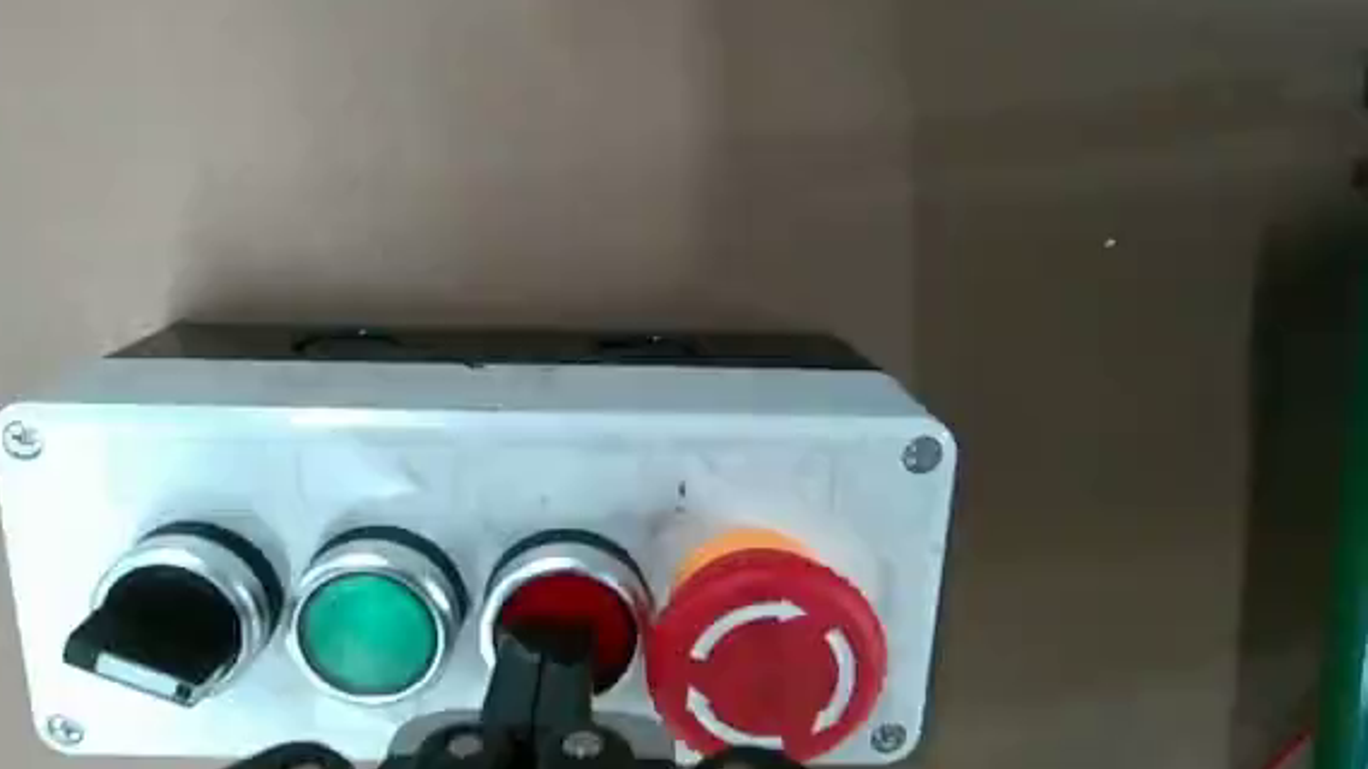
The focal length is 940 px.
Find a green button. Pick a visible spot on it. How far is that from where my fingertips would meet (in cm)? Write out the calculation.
Where the fingertips would meet: pixel (553, 671), depth ≈ 15.6 cm
Green button: pixel (366, 630), depth ≈ 15.8 cm
Ahead = object depth - fingertip depth = 15.8 - 15.6 = 0.2 cm
Right of the fingertips ≈ -3.2 cm
Down from the fingertips ≈ -0.6 cm
Distance = √(ahead² + right² + down²) = √(0.2² + (-3.2)² + (-0.6)²) = 3.3 cm
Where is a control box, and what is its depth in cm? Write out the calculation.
Pixel: (280, 534)
Opposite edges: (6, 537), (943, 555)
Apparent size = √((943 - 6)² + (555 - 537)²) = 937 px
Actual size ≈ 16.9 cm
Distance from the camera = focal length × actual size / apparent size = 940 × 16.9 / 937 = 17.0 cm
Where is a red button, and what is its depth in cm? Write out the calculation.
Pixel: (768, 650)
Opposite edges: (647, 646), (885, 658)
Apparent size = √((885 - 647)² + (658 - 646)²) = 238 px
Actual size ≈ 3.8 cm
Distance from the camera = focal length × actual size / apparent size = 940 × 3.8 / 238 = 15.0 cm
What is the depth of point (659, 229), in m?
0.218
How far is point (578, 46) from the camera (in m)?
0.208
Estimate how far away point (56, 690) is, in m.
0.173
